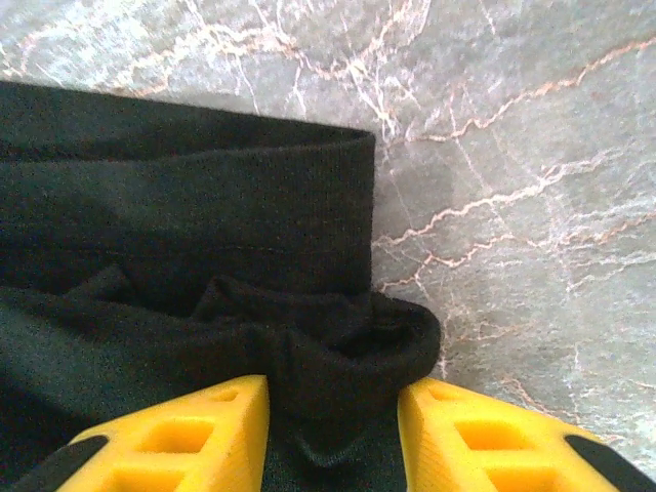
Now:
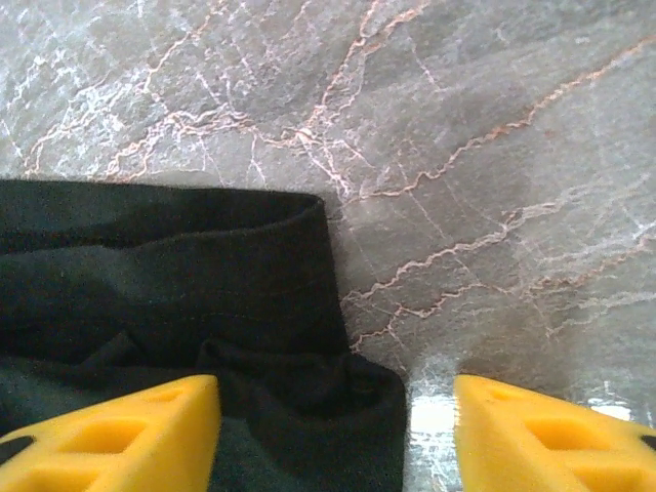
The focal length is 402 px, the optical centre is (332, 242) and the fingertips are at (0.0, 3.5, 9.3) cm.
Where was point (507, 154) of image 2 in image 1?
[554, 111]
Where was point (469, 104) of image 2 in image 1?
[526, 58]
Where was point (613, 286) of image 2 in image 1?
[632, 245]
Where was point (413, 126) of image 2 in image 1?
[469, 73]
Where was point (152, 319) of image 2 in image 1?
[155, 250]
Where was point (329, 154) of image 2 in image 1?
[380, 91]
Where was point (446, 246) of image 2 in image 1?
[484, 196]
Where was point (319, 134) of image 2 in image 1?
[372, 70]
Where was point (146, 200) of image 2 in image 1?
[164, 117]
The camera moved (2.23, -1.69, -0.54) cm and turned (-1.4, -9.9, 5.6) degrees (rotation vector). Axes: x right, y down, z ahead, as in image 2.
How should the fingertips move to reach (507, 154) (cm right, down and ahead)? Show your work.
Match in image 1: (554, 111)
Lens distortion: small
Without the rotation = (554, 111) rotated by (1.4, 9.9, -5.6) degrees = (641, 56)
Disparity in x = 641 - 507 = 134 px
Pixels from centre = 641 - 332 = 309 px
Depth = (focal length * move right - pixels from centre * move ahead) / disparity = (402 * 2.23 - 309 * (-0.54)) / 134 = (896.46 - (-166.86)) / 134 = 1063.32 / 134 = 7.9 cm
Right of the camera = (x - centre x) * depth / focal length = (507 - 332) * 7.9 / 402 = 3.4 cm
Down from the camera = (y - centre y) * depth / focal length = (154 - 242) * 7.9 / 402 = -1.7 cm
Offset = (right, down, depth) - fingertips = (3.4, -1.7, 7.9) - (0.0, 3.5, 9.3) = (3.4, -5.2, -1.4) cm
Between the fingers? no
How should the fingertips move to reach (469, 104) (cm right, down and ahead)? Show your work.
Match in image 1: (526, 58)
Lens distortion: small
Without the rotation = (526, 58) rotated by (1.4, 9.9, -5.6) degrees = (601, 2)
Disparity in x = 601 - 469 = 132 px
Pixels from centre = 601 - 332 = 269 px
Depth = (focal length * move right - pixels from centre * move ahead) / disparity = (402 * 2.23 - 269 * (-0.54)) / 132 = (896.46 - (-145.26)) / 132 = 1041.72 / 132 = 7.9 cm
Right of the camera = (x - centre x) * depth / focal length = (469 - 332) * 7.9 / 402 = 2.7 cm
Down from the camera = (y - centre y) * depth / focal length = (104 - 242) * 7.9 / 402 = -2.7 cm
Offset = (right, down, depth) - fingertips = (2.7, -2.7, 7.9) - (0.0, 3.5, 9.3) = (2.7, -6.2, -1.4) cm
Between the fingers? no
